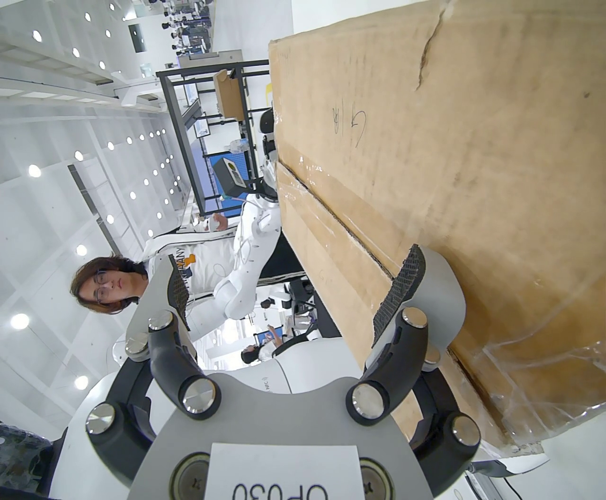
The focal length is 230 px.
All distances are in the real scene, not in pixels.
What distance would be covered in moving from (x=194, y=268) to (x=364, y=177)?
2.904 ft

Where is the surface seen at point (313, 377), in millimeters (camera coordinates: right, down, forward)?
(45, 273, 447)

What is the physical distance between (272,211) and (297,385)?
36.3 centimetres

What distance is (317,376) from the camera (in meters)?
0.447

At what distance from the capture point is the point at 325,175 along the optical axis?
20.0cm

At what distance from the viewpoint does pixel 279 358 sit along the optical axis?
51.3 cm

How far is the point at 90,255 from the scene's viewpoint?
419.0cm

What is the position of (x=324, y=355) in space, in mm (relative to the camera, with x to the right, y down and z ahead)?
(72, 250, 489)

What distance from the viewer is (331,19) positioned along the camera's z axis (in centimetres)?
34.1

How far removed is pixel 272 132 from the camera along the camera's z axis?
400mm

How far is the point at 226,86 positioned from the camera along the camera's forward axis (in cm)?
117.7

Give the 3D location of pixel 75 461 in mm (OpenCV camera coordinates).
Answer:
(-331, 341, 302)

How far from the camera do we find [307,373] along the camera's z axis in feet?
1.488

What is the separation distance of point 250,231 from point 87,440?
1.573 ft

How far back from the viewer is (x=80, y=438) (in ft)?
1.065
